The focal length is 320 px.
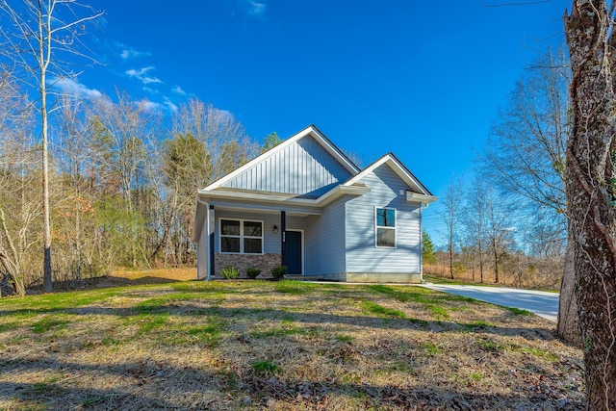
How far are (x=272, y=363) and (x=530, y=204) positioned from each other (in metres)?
16.6

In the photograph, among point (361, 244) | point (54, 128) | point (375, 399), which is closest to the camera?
point (375, 399)

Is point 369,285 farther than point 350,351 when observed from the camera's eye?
Yes

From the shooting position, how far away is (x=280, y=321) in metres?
5.19

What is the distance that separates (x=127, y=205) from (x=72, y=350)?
20.1m

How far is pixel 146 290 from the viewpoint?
7875 millimetres

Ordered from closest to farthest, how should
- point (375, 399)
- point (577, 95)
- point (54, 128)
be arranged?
point (577, 95), point (375, 399), point (54, 128)

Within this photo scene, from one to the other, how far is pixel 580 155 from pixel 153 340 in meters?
5.13

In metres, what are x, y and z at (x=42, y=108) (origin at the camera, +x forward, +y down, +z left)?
(10.46, -3.16, 8.63)

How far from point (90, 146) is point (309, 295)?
20140 mm

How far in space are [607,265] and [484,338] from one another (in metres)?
3.42

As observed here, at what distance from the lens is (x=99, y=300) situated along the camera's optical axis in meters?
6.52

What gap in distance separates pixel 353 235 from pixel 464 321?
17.6ft

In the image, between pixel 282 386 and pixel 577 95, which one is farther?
pixel 282 386

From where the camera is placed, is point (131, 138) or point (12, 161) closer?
point (12, 161)

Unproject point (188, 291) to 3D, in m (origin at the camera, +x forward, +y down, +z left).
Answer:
(7.62, 2.03, 2.84)

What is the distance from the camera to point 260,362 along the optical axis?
3902mm

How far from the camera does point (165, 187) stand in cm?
2423

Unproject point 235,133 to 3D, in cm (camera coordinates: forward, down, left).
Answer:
(2547, -572, 576)

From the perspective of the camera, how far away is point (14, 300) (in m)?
7.96

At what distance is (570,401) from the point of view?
12.3 ft

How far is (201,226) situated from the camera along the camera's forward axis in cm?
1477

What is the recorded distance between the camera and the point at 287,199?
1164 cm
